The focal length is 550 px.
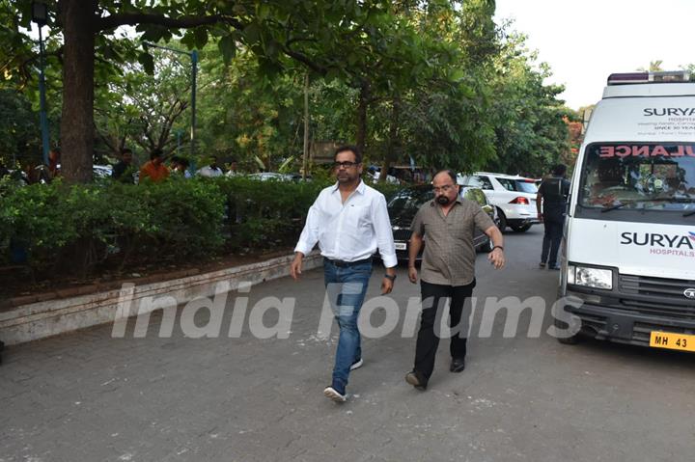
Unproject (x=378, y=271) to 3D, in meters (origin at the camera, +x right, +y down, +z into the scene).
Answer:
(0.56, 0.73, 9.87)

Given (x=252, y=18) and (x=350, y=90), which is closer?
(x=252, y=18)

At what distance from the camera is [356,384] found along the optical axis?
14.6 ft

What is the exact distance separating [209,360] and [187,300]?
215cm

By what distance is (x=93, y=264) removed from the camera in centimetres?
630

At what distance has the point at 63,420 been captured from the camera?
3.71 meters

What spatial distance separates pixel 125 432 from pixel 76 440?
280 mm

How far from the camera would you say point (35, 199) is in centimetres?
532

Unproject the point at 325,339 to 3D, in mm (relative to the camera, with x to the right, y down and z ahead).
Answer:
(-220, 1095, 5574)

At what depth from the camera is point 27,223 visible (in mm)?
4996

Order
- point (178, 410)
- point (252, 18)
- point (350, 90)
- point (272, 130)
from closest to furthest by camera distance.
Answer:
point (178, 410) < point (252, 18) < point (350, 90) < point (272, 130)

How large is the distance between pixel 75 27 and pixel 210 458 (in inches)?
224

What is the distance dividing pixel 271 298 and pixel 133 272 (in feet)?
5.79

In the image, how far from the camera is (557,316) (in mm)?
5395

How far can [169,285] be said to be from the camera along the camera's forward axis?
6.62m

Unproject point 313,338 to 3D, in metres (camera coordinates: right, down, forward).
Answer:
(-0.35, 1.09, 5.61)

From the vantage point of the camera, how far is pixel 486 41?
562 inches

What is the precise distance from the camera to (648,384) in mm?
4543

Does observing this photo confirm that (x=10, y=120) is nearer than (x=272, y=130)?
Yes

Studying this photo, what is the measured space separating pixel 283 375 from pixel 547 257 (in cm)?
693

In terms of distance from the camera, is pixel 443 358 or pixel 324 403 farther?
pixel 443 358

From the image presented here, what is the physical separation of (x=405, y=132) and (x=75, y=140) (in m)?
8.89

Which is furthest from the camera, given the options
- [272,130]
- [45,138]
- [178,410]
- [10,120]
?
[272,130]
